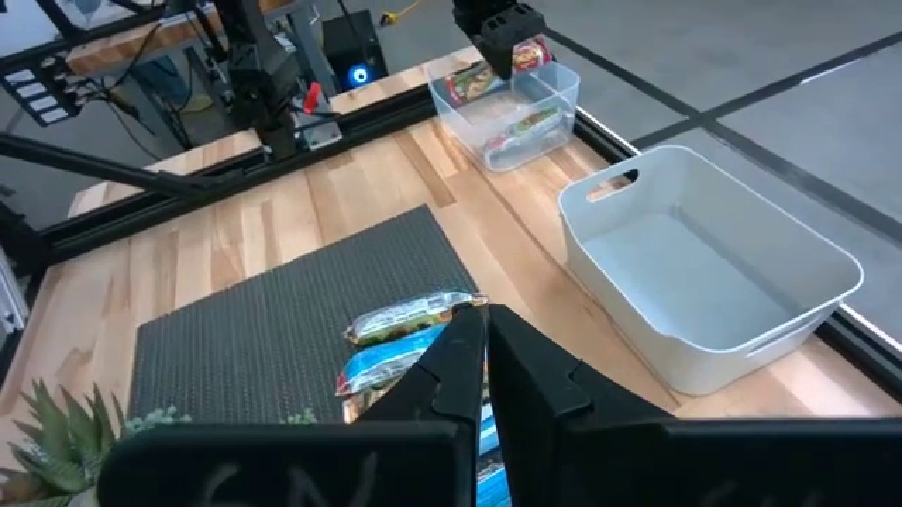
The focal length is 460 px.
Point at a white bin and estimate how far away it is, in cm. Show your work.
Location: (719, 280)
Edges: (620, 326), (755, 194)
Apparent span = sqrt((755 - 620)^2 + (326 - 194)^2) = 189 px
True span: about 15.4 cm
Depth = focal length * true span / apparent span = 460 * 15.4 / 189 = 37.5 cm
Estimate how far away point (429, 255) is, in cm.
50.4
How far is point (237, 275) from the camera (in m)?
0.544
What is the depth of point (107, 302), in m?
0.555
